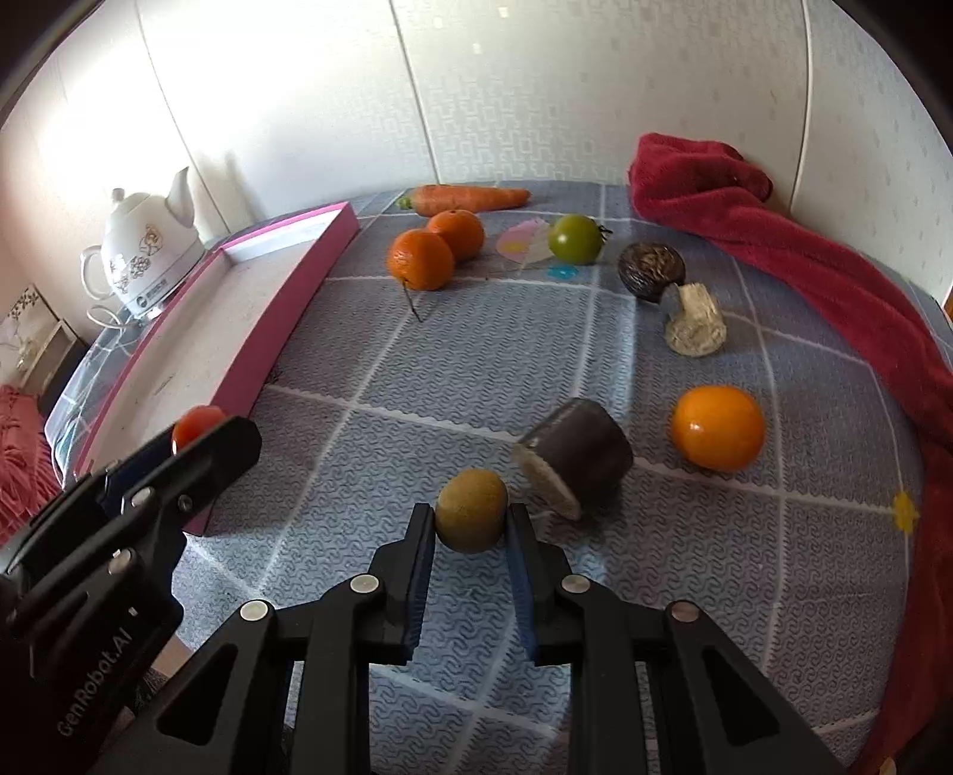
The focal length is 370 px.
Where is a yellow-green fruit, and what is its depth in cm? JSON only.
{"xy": [472, 517], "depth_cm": 10.9}
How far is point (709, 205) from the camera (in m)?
0.179
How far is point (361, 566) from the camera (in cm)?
13.1
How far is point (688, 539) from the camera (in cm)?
11.4
